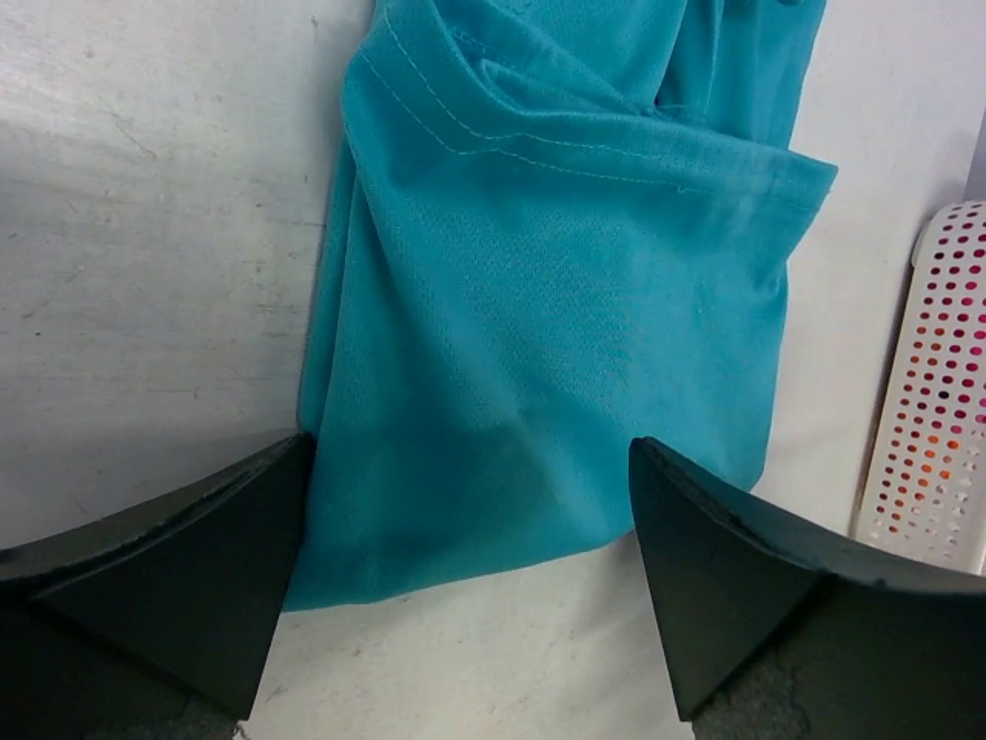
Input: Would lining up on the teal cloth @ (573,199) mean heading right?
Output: yes
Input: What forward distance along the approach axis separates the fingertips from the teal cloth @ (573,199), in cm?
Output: 6.0 cm
